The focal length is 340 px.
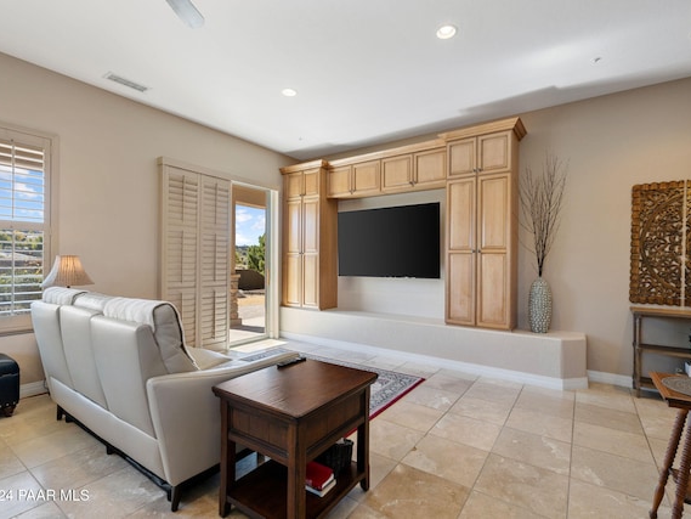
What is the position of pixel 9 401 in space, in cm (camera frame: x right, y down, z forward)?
(-250, 106, 262)

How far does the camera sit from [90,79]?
3.29 metres

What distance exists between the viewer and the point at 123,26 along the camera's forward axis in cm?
253

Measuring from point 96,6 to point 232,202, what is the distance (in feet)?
8.65

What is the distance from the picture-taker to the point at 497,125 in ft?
11.7

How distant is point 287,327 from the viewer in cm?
531

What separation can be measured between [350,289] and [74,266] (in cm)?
329

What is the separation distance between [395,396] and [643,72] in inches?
145

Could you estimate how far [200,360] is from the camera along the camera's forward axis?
234 centimetres

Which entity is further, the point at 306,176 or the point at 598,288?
the point at 306,176

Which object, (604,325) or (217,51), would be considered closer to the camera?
(217,51)

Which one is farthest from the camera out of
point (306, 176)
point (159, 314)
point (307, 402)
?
point (306, 176)

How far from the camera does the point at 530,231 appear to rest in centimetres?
377

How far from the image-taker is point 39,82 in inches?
123

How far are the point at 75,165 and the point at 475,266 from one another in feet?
13.6

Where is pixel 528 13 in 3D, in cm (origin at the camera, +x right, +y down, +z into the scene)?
(125, -167, 227)

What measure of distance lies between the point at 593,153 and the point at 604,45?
45.9 inches

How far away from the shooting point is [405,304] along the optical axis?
4696 millimetres

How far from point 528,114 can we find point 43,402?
216 inches

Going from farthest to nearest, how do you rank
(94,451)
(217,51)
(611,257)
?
(611,257) > (217,51) > (94,451)

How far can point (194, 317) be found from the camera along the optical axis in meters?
4.21

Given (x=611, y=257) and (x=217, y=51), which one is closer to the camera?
(x=217, y=51)

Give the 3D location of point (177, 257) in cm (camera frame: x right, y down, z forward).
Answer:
(-195, -3, 404)
